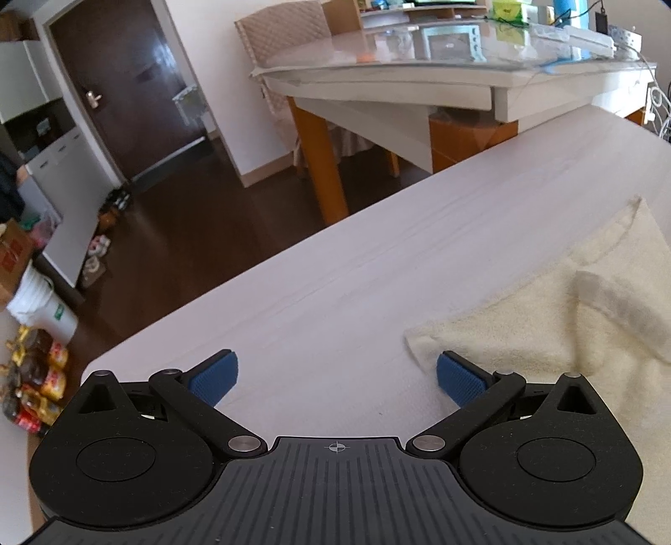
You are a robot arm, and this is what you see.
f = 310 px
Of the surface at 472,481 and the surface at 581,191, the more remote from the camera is the surface at 581,191.
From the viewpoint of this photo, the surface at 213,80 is 50.2 inches away.
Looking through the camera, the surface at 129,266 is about 61.5 inches away.
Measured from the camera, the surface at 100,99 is 77.5 inches away.
